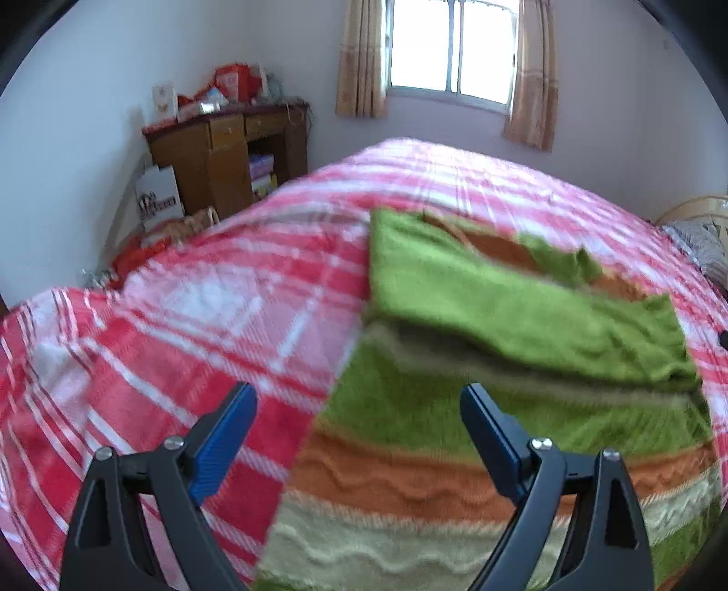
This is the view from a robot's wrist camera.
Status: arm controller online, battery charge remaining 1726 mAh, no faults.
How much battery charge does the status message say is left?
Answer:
The remaining battery charge is 1726 mAh.
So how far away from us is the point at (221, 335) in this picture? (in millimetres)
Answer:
171 mm
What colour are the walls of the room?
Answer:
The walls are a pale bluish white.
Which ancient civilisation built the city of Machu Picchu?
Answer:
The Inca
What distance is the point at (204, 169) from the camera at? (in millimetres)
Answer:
1157 mm
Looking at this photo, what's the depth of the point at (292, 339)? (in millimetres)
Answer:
172 mm
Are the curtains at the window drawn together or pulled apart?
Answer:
The curtains are pulled apart to either side of the window.
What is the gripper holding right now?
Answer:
Nothing
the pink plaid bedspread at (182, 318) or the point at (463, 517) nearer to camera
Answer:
the point at (463, 517)
